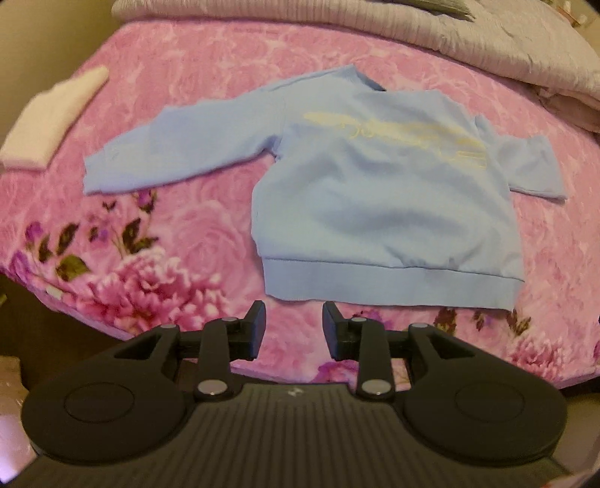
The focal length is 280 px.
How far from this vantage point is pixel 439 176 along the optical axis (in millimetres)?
416

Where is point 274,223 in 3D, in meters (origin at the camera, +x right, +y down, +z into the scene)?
(-0.026, -0.024, 0.372)

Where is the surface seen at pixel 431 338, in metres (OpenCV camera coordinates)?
(0.048, 0.033, 0.084)

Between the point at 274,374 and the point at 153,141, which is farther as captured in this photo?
the point at 153,141

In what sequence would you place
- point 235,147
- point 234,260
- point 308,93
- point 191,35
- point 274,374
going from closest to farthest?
point 274,374 < point 234,260 < point 235,147 < point 308,93 < point 191,35

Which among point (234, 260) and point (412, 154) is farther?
point (412, 154)

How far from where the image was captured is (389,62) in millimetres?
561

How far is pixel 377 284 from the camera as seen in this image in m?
0.348

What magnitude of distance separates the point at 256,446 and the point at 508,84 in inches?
39.77

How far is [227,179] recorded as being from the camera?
419mm

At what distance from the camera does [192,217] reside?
39.1 centimetres

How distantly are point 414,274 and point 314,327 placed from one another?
0.501ft

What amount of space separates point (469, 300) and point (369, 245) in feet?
0.569

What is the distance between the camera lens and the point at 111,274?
346 mm

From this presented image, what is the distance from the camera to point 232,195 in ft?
1.337

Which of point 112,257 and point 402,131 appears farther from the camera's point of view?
point 402,131

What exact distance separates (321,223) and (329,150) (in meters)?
0.127

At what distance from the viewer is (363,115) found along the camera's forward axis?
47.9 cm

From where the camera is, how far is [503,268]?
1.166 ft

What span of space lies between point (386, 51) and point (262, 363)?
29.64 inches

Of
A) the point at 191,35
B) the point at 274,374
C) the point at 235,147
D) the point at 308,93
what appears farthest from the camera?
the point at 191,35

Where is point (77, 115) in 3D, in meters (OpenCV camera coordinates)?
(-0.519, -0.304, 0.469)

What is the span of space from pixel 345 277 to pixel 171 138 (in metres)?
0.368
